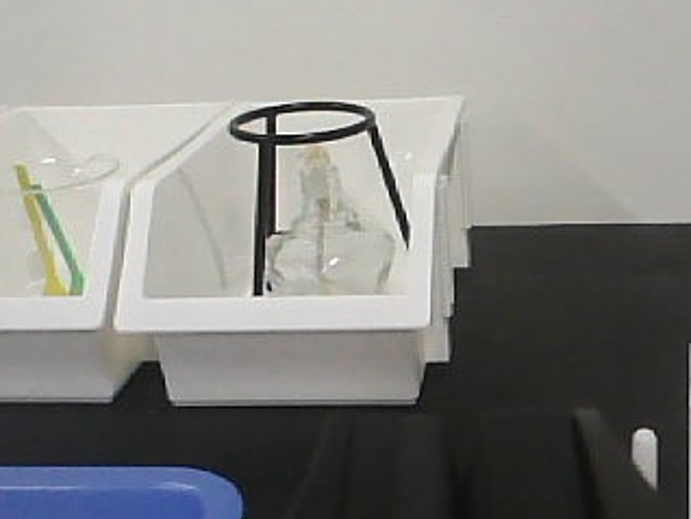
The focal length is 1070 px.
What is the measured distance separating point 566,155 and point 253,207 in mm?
226

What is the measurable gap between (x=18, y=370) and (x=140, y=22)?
1.006ft

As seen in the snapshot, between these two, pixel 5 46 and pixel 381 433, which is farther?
pixel 5 46

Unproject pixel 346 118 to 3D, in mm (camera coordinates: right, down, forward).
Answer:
(1, -81, 621)

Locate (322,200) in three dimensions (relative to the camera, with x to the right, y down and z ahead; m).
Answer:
(-0.012, -0.033, 0.605)

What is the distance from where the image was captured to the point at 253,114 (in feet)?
2.042

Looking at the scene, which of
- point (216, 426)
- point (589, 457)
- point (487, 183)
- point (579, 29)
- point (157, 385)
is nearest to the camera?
point (589, 457)

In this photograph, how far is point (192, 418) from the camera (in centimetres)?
55.4

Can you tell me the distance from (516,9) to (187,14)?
0.232 meters

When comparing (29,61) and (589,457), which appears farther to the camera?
(29,61)

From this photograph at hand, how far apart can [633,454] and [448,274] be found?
0.155 metres

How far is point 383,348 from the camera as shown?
52.8cm

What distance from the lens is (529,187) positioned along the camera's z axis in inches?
30.29

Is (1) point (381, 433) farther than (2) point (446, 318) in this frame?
No

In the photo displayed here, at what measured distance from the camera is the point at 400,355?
529 millimetres

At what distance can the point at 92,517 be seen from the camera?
1.462 feet

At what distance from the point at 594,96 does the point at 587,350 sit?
0.228m

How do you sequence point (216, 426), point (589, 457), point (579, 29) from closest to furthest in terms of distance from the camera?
1. point (589, 457)
2. point (216, 426)
3. point (579, 29)

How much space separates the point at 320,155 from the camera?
1.893ft

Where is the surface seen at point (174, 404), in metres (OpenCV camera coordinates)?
(-0.085, 0.074, 0.568)

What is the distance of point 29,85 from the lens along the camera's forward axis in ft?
2.699

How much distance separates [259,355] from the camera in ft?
1.770

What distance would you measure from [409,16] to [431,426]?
658mm
